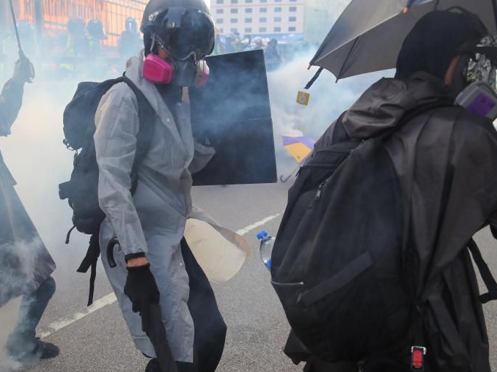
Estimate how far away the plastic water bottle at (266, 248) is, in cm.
222.5
